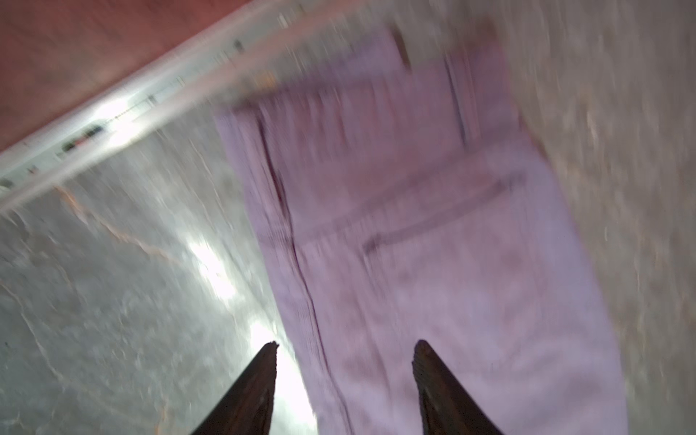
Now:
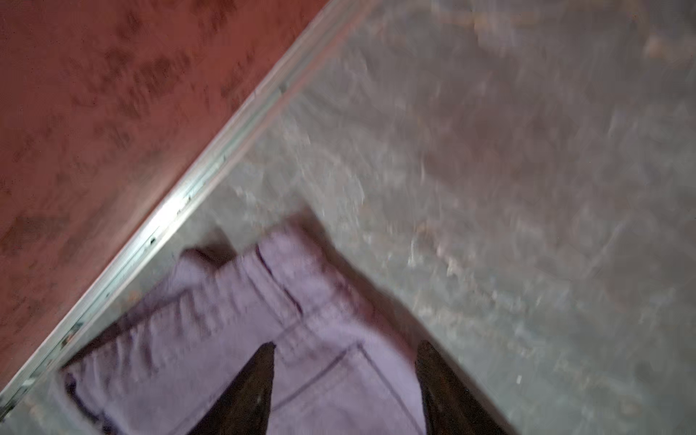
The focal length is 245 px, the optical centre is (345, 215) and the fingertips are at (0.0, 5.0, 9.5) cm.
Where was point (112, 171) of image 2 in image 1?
out of view
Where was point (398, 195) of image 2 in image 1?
[575, 58]
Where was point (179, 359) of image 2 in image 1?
[370, 140]
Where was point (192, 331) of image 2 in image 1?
[385, 117]
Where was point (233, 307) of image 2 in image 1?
[427, 107]
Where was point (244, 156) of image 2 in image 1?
out of view
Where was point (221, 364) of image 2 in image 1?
[408, 159]
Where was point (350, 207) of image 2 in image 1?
[533, 54]
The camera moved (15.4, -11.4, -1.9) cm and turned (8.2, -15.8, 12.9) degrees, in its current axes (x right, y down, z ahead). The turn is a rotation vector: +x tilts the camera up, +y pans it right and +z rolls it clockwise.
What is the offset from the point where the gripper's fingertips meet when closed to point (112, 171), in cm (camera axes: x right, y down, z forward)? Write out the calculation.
Match in image 1: out of view, so can't triangulate
Estimated depth: about 18.7 cm
Right of the camera: about -17.9 cm
Down from the camera: about -3.2 cm
From the fingertips = (right, down, depth) - fingertips = (-17.9, -3.2, 18.7) - (0.0, 5.0, 9.5) = (-17.9, -8.2, 9.2) cm
Would closing now pinch that exact spot? no
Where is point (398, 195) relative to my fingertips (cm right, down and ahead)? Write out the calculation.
Match in image 1: (575, 58)
Lens distortion: small
Corrected for the turn = (575, 58) rotated by (-8.2, 15.8, -12.9) degrees = (653, -3)
Shift in x = 653 - 398 = 255 px
Pixels from centre = 653 - 345 = 308 px
Depth = (focal length * move right - pixels from centre * move ahead) / shift = (245 * 15.4 - 308 * (-1.9)) / 255 = (3773 - (-585.2)) / 255 = 4358.2 / 255 = 17.1 cm
Right of the camera = (x - centre x) * depth / focal length = (398 - 345) * 17.1 / 245 = 3.7 cm
Down from the camera = (y - centre y) * depth / focal length = (195 - 215) * 17.1 / 245 = -1.4 cm
From the fingertips = (right, down, depth) - fingertips = (3.7, -1.4, 17.1) - (0.0, 5.0, 9.5) = (3.7, -6.4, 7.6) cm
Would closing now pinch that exact spot? no
